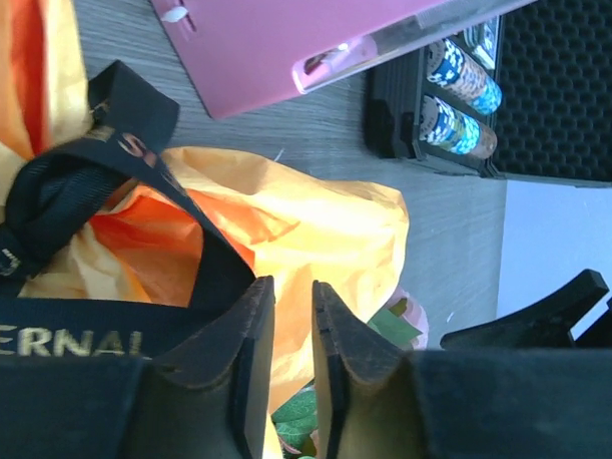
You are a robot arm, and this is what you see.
I want to know how far the spot at (x=374, y=163) is from the camera. A rough figure will do. Reply in plain English. Answer: The camera sees the spot at (x=374, y=163) at a depth of 42 cm.
closest to cam between the spot at (x=285, y=88) and the spot at (x=593, y=354)? Reply in plain English. Answer: Between the spot at (x=285, y=88) and the spot at (x=593, y=354), the lens is nearest to the spot at (x=593, y=354).
Find the distance between the spot at (x=231, y=193) and the spot at (x=593, y=354). A rough figure will do. Reply in plain English. Answer: distance from the spot at (x=231, y=193) to the spot at (x=593, y=354) is roughly 15 cm
From where this photo was taken, how far away is the spot at (x=578, y=35)? A rough figure will do. Reply in plain English. Answer: The camera is separated from the spot at (x=578, y=35) by 55 cm.
How far does the spot at (x=285, y=88) sit from the spot at (x=119, y=100)? A rough figure will do. Reply in plain English. Answer: distance from the spot at (x=119, y=100) to the spot at (x=285, y=88) is roughly 9 cm
Of the two, the spot at (x=231, y=193) and the spot at (x=279, y=78), which is closest to the camera? Reply in plain English. Answer: Of the spot at (x=231, y=193) and the spot at (x=279, y=78), the camera is closer to the spot at (x=231, y=193).
If you stretched a string from the spot at (x=374, y=163) straight to the spot at (x=578, y=35), how long would it be? A rough figure will do. Reply in plain English. Answer: As the crow flies, the spot at (x=374, y=163) to the spot at (x=578, y=35) is 36 cm.
At what distance from the camera does the spot at (x=119, y=100) appear? A rough figure will do. Reply in plain English. Answer: Along the camera's viewing axis, the spot at (x=119, y=100) is 15 cm out.
